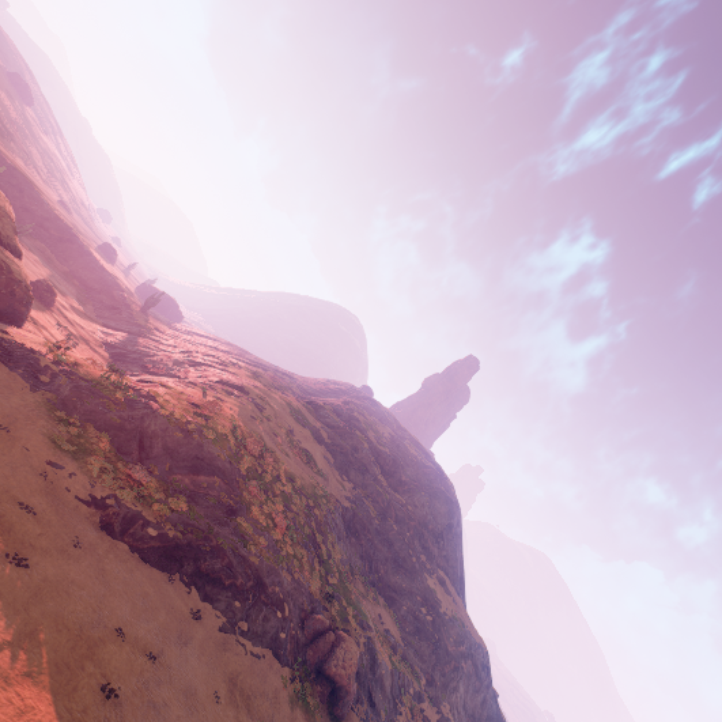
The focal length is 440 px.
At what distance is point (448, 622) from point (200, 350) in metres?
45.0

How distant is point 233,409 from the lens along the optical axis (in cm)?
3633

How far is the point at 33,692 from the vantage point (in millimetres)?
10998

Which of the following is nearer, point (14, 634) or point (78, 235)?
point (14, 634)

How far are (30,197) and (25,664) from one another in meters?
69.3

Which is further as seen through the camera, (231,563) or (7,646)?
(231,563)

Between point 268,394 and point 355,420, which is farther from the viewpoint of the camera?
point 355,420

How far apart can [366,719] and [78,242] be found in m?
68.8

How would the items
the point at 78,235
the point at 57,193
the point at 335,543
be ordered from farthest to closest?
the point at 57,193 → the point at 78,235 → the point at 335,543

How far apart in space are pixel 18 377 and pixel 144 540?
9897 mm

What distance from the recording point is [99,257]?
68.5 meters

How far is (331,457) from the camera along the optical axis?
164ft

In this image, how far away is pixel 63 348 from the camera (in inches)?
1046

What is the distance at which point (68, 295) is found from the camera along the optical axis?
177 ft

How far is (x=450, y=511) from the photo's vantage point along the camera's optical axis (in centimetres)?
6278

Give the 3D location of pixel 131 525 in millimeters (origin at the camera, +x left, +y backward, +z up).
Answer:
(10557, -20424, -7688)

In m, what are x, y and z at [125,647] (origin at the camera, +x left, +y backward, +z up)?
(8.12, -15.08, -10.01)

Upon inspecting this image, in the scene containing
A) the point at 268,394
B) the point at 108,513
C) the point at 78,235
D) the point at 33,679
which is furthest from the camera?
the point at 78,235

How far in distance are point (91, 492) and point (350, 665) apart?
1775cm

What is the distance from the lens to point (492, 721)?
4582 centimetres

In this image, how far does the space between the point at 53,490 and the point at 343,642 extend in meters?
18.7

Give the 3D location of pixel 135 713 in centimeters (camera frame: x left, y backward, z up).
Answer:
(688, -1317, -1083)

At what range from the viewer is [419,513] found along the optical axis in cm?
5651
